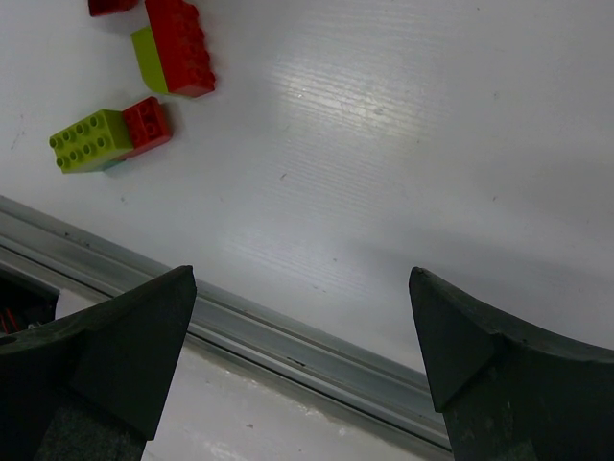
Question: After giving the photo a quarter turn to the right, is the gripper below or above the green lego at pixel x=97, y=139?
Answer: below

Question: Suppose the picture is drawn on a screen starting at its bottom row. Which shows up first, the red studded plastic brick at pixel x=174, y=18 or the green lego at pixel x=97, y=139?
Answer: the green lego

Question: Scanning the camera image from right to left, does the red studded plastic brick at pixel x=174, y=18 show up later than the gripper?
Answer: yes

